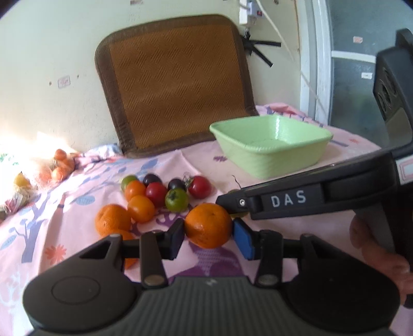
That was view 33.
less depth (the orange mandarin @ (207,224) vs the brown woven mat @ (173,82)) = orange mandarin
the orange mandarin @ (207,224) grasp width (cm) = 3.6
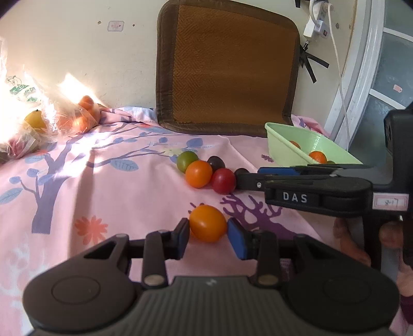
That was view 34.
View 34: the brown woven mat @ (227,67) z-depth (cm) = 39.9
